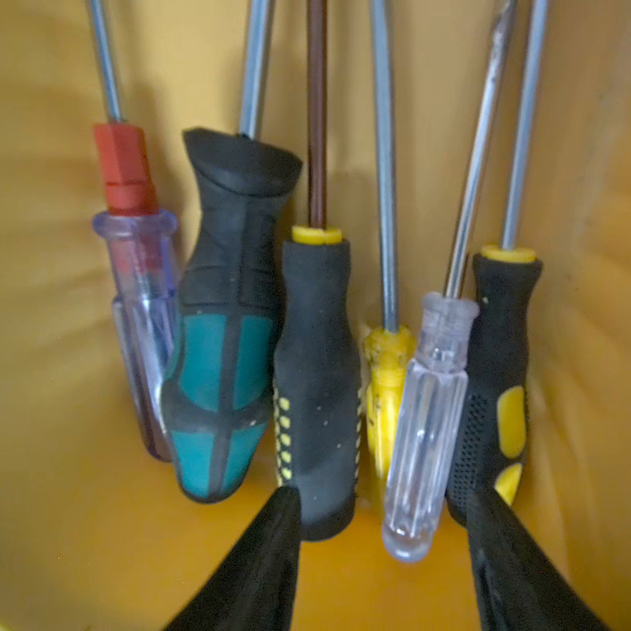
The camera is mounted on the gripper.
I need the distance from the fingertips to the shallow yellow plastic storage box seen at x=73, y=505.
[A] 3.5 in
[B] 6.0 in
A
